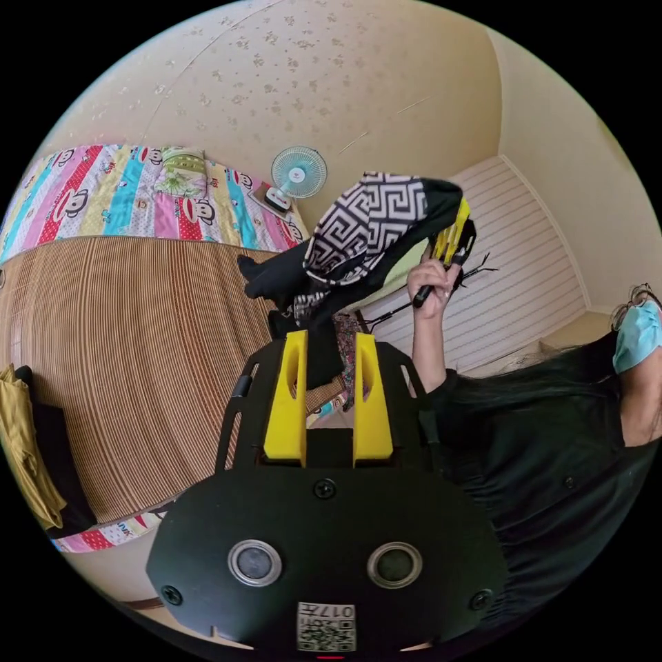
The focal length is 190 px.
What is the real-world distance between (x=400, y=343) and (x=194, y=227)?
2758 mm

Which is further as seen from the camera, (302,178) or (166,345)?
(302,178)

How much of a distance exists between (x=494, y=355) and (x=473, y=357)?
31.3cm

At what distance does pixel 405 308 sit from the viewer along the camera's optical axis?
106.18 inches

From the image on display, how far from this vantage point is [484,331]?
2185mm

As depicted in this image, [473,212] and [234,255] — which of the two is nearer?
[234,255]

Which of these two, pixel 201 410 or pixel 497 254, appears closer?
pixel 201 410

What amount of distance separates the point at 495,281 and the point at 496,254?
381 millimetres

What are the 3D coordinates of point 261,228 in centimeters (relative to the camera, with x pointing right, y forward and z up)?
(-50.1, 114.7, 74.4)

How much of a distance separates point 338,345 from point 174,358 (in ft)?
2.892

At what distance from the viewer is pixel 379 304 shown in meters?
2.872

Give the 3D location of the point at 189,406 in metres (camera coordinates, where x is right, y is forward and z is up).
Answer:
(-0.482, 0.509, -0.227)

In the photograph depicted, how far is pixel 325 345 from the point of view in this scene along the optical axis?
1.097m

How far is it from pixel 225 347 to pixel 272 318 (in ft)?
0.937

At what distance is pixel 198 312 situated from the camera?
2.148ft

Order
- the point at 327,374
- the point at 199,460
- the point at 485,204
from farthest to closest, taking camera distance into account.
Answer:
the point at 485,204 → the point at 327,374 → the point at 199,460

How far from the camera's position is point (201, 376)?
583mm

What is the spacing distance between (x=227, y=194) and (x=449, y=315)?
9.182 ft

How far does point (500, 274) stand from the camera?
6.316 ft

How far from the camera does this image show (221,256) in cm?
82.1

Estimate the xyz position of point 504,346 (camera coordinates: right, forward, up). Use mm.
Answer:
(2337, 2061, -122)

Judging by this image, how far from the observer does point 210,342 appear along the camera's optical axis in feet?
2.149

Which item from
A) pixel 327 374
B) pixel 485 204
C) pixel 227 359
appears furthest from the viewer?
pixel 485 204
